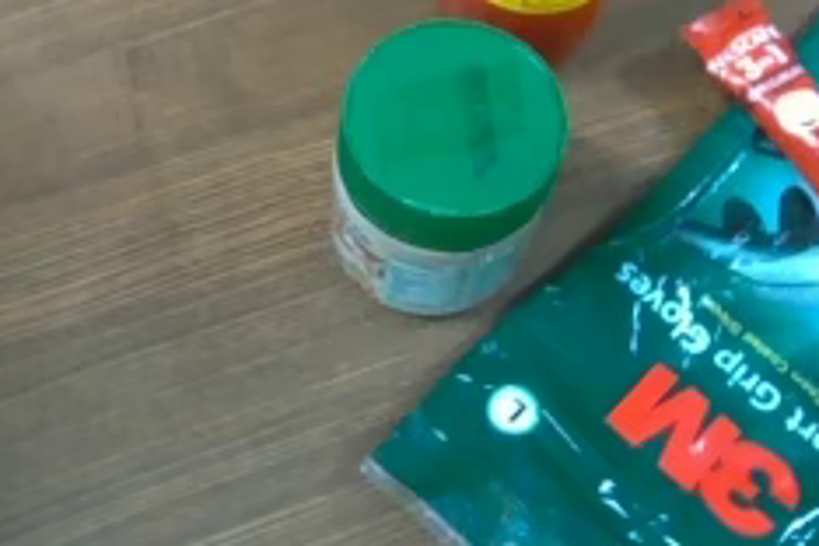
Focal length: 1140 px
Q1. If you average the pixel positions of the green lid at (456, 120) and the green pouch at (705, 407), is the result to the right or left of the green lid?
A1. right

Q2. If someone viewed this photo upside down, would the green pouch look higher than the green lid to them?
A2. yes

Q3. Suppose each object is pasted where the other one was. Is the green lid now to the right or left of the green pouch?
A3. right

